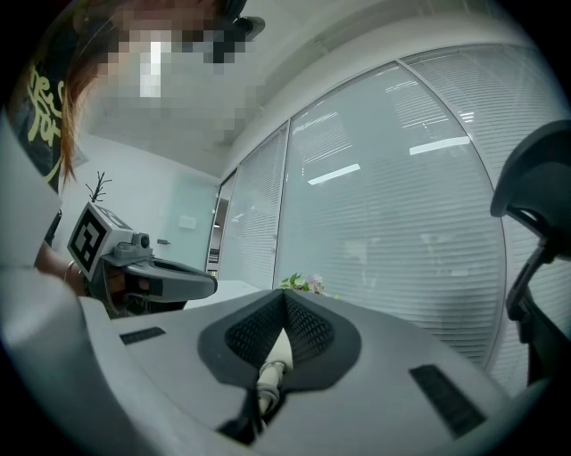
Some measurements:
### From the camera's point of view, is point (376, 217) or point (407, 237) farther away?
Point (376, 217)

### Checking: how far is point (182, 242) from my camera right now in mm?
1957 mm

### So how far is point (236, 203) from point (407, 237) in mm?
1651 mm

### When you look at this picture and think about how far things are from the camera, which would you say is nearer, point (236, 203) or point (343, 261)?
Point (343, 261)

